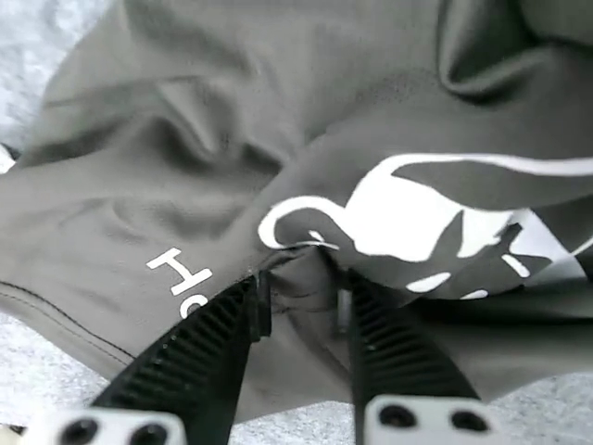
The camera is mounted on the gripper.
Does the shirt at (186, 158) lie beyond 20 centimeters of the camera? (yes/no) No.
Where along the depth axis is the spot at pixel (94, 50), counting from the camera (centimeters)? 10.4 centimeters.
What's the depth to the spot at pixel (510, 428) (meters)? 0.182 meters.
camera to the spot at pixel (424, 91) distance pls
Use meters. 0.093 meters.
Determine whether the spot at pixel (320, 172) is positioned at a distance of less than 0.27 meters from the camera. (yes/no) Yes.
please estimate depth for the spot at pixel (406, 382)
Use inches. 3.3 inches.
